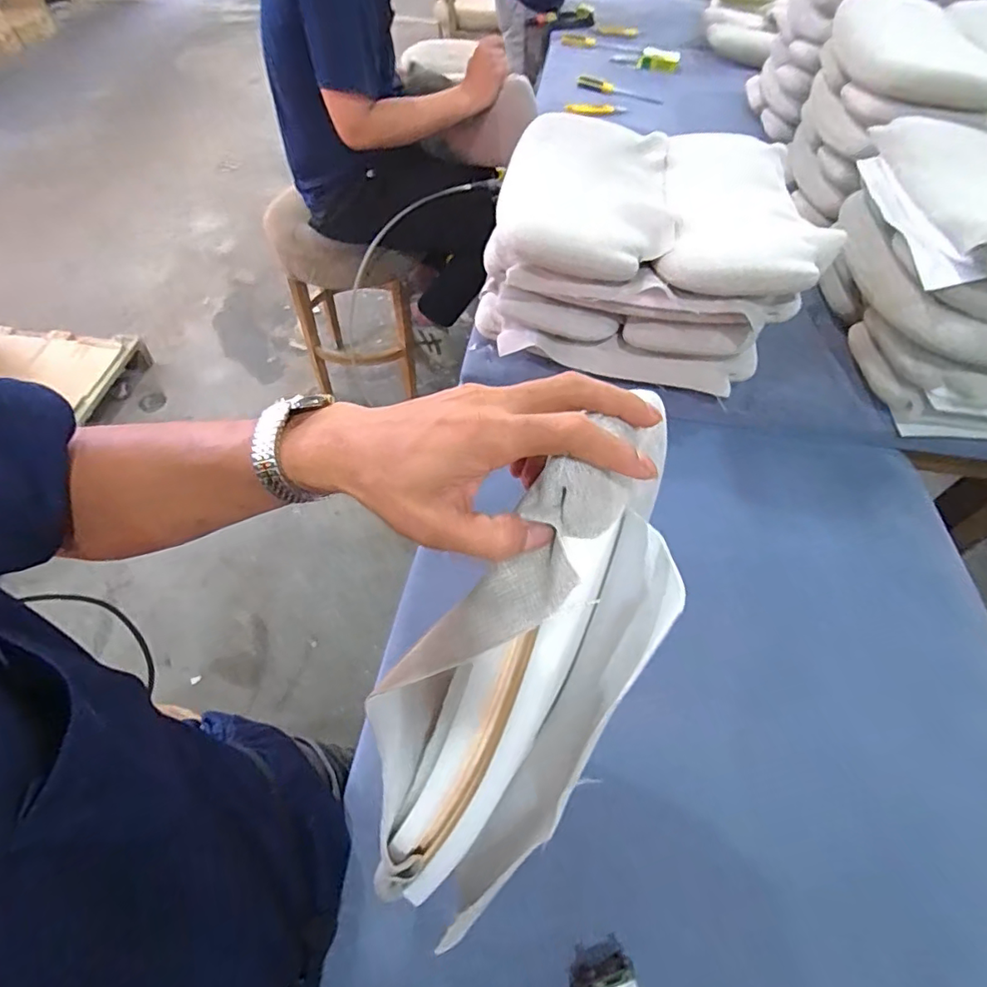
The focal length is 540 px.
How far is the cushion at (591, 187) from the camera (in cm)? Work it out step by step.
Edges: (490, 238), (674, 237)
Physical span ~ 28.4 cm
Span in pixels = sqrt((674 - 490)**2 + (238 - 237)**2) = 184 px
Distance from the camera = focal length * physical span / span in pixels = 540 * 28.4 / 184 = 83.3 cm
